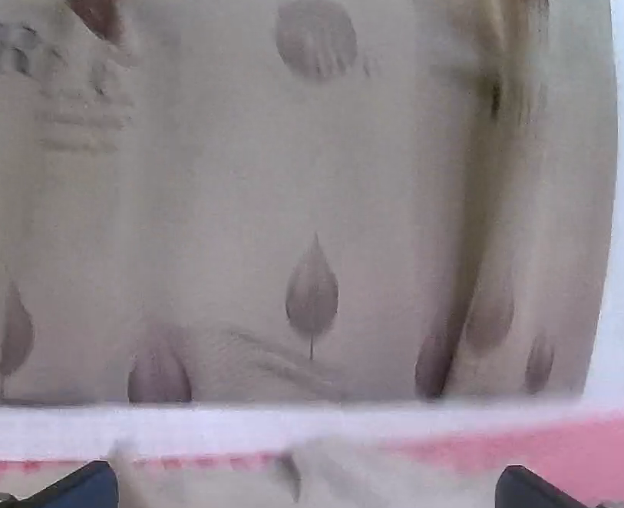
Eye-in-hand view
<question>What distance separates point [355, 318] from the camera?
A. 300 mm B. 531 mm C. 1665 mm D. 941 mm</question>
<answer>B. 531 mm</answer>
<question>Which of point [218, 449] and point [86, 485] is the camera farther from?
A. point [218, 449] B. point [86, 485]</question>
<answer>A. point [218, 449]</answer>
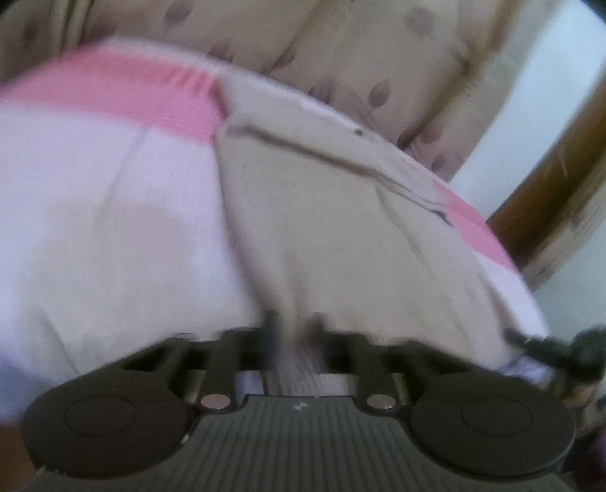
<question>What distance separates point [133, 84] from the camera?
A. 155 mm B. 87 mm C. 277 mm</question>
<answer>C. 277 mm</answer>
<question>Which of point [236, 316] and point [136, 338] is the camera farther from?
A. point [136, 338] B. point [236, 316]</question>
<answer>B. point [236, 316]</answer>
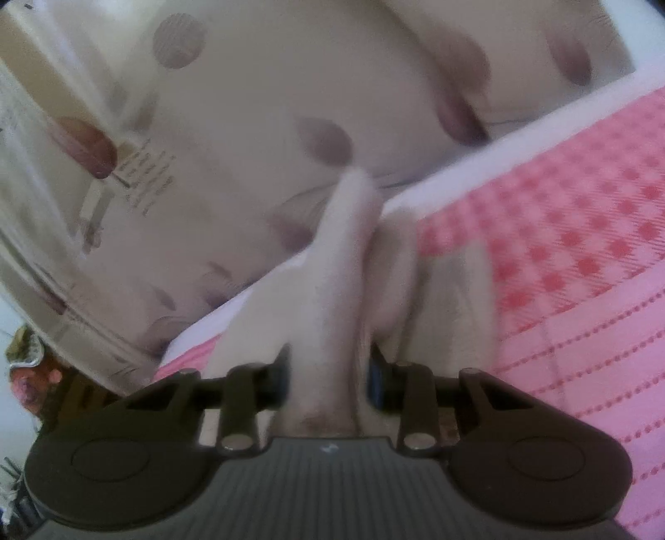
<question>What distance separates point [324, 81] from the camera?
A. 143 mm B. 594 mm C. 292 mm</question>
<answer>C. 292 mm</answer>
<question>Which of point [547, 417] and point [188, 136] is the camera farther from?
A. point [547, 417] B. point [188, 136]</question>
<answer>B. point [188, 136]</answer>
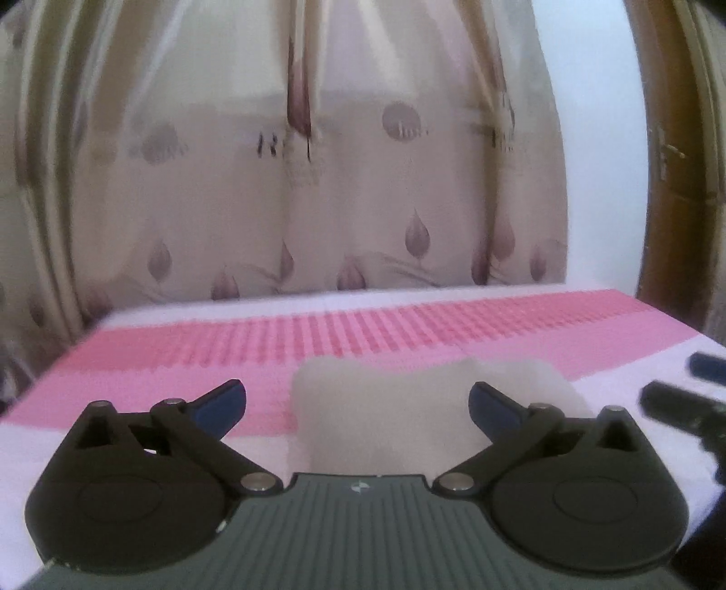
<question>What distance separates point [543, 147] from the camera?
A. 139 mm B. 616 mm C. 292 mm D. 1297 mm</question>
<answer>B. 616 mm</answer>
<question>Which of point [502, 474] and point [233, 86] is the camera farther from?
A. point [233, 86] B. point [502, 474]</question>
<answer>A. point [233, 86]</answer>
